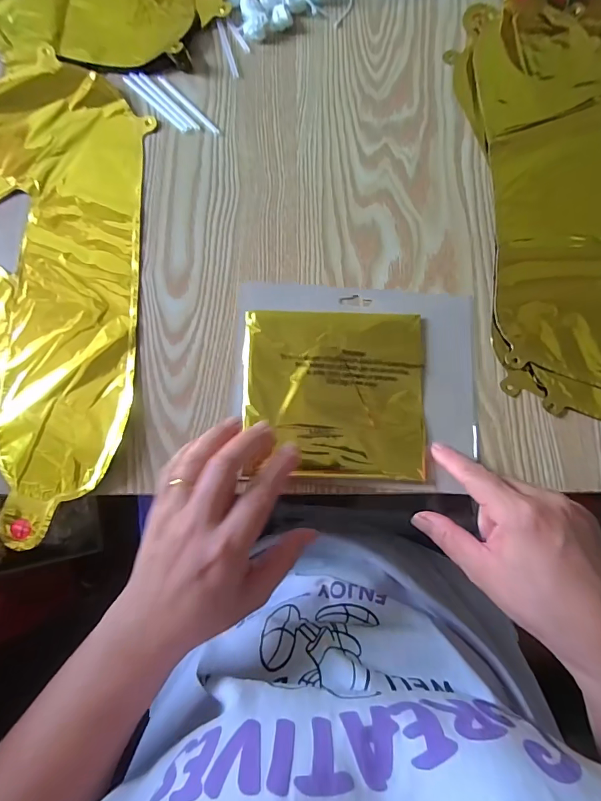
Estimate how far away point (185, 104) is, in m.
0.374
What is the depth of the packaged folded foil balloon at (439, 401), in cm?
32.4
